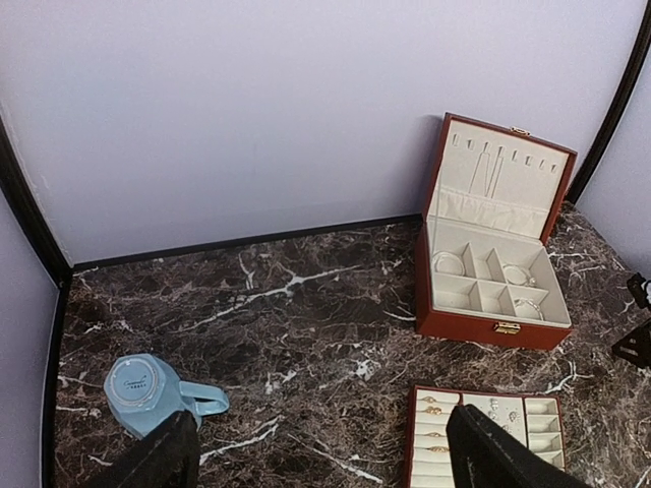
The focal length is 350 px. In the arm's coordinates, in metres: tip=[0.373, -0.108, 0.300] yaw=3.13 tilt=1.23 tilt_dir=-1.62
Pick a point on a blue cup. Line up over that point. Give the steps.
Blue cup: pixel (145, 390)
Going straight down, the gripper lands: below the picture
Gap right in the picture ≈ -0.136 m
Gap up in the picture ≈ 0.071 m
Picture right, in the arm's axes = (cos(yaw), sin(yaw)) = (cos(3.13), sin(3.13)) = (-1.000, 0.012)
Picture up, in the arm's axes = (-sin(yaw), cos(yaw)) = (-0.012, -1.000)
Move = gap right × picture right + gap up × picture up = -0.136 × (-1.000, 0.012) + 0.071 × (-0.012, -1.000) = (0.135, -0.073) m
Target = tip + move = (0.373, -0.108) + (0.135, -0.073) = (0.508, -0.181) m
Distance to move = √(0.135² + (-0.073)²) = 0.153 m
Already lined up (within 0.02 m)? 0.153 ≥ 0.02, so no
